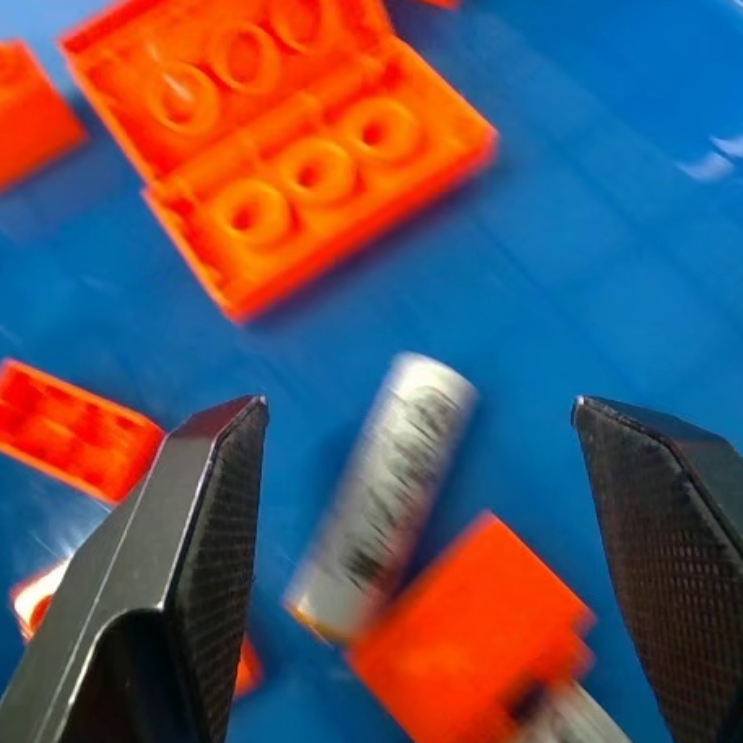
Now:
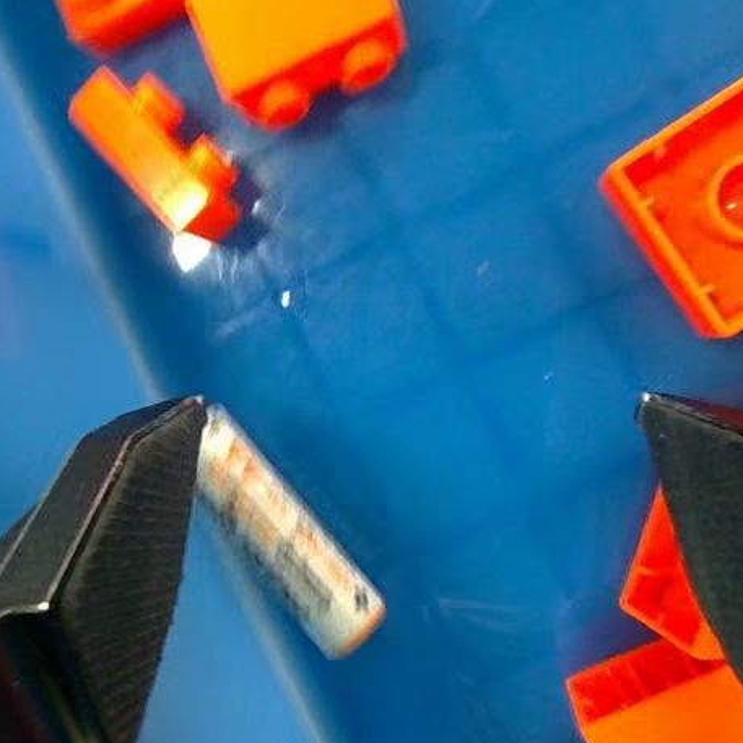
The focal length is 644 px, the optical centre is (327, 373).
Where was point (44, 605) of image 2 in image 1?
on the gripper
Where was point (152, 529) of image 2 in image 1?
on the gripper
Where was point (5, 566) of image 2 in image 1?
on the gripper
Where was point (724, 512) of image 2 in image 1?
on the gripper
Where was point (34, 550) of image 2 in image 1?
on the gripper
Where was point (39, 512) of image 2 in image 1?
on the gripper
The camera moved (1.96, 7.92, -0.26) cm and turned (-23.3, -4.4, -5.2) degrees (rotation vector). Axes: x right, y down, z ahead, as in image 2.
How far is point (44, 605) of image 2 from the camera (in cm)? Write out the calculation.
Match in image 1: it moves with the camera, so can't triangulate
Estimated depth ≈ 5.7 cm
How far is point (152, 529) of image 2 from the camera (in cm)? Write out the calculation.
Match in image 1: it moves with the camera, so can't triangulate
Estimated depth ≈ 7.6 cm
